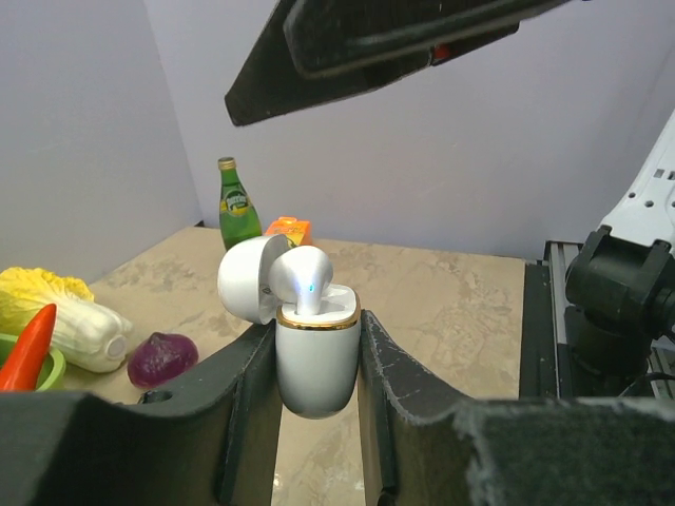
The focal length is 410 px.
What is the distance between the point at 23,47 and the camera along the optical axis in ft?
1.928

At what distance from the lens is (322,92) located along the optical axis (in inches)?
7.37

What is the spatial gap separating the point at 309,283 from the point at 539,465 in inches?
3.18

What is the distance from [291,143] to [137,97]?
0.303 metres

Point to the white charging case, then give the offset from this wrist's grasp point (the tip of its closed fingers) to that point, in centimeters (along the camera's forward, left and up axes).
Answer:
(314, 370), offset (-4.6, -0.1, -0.4)

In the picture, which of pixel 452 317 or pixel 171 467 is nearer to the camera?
pixel 171 467

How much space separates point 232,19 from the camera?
28.09 inches

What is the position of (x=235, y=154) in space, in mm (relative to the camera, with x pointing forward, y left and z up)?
(847, 224, 210)

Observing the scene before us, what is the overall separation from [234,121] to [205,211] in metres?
0.832

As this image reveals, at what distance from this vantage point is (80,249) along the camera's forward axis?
0.696 m

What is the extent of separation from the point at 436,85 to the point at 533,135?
16.6 centimetres

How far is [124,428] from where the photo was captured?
0.131ft

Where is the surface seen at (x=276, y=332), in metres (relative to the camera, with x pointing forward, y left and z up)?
(0.115, 0.019, -0.021)

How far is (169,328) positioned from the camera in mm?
579

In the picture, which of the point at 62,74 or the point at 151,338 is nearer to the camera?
the point at 151,338

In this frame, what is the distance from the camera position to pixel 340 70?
101mm

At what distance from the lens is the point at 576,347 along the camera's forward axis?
1.473 ft

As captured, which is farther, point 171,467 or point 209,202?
point 209,202
